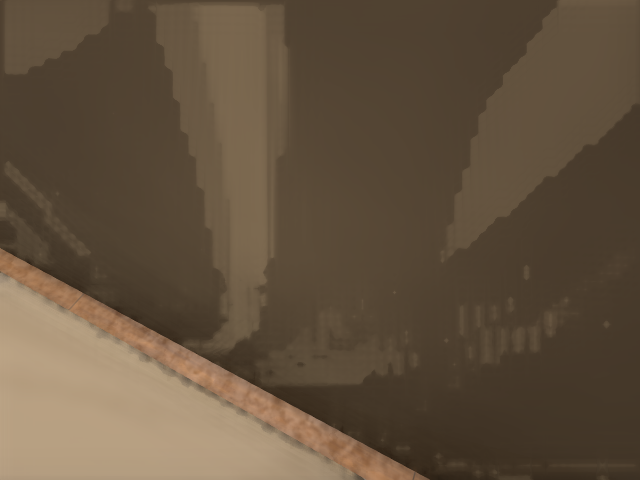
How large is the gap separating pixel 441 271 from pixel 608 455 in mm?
182

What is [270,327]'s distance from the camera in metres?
0.326

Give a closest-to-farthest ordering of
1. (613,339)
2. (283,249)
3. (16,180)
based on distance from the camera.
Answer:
(613,339) < (283,249) < (16,180)

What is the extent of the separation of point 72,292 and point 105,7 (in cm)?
163.8

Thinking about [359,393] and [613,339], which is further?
[359,393]

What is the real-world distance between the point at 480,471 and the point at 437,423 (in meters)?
0.198

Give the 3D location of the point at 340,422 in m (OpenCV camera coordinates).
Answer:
(0.049, 0.439, 0.802)

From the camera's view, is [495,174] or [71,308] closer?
[495,174]

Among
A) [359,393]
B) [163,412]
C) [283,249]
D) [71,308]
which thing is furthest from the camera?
[71,308]

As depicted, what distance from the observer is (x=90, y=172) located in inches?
8.16

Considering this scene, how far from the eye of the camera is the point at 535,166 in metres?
0.075

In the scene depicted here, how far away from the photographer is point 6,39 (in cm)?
13.1

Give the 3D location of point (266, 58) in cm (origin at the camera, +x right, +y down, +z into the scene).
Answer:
(-1.4, -4.6, 8.4)

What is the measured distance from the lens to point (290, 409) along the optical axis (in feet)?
3.598

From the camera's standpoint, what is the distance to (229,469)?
63 mm

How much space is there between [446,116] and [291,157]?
5.2 cm

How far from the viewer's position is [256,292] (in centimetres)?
25.2

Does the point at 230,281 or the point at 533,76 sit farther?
the point at 230,281

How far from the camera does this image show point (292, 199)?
130 mm

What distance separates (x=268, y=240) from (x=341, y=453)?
1077 millimetres

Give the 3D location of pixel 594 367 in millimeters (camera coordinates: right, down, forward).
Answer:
(106, 49, 129)

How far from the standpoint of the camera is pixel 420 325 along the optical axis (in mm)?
169

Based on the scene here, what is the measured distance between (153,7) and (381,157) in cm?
7.2
